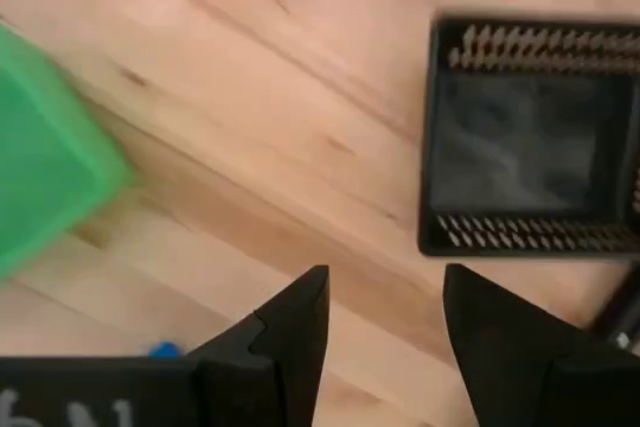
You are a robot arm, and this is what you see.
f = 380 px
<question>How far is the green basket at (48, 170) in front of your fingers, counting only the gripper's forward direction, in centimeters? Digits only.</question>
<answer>12.2</answer>
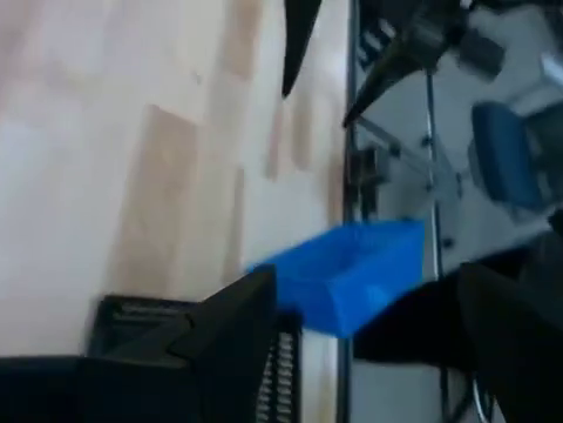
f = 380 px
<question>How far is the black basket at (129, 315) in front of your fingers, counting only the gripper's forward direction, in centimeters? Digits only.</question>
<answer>10.9</answer>
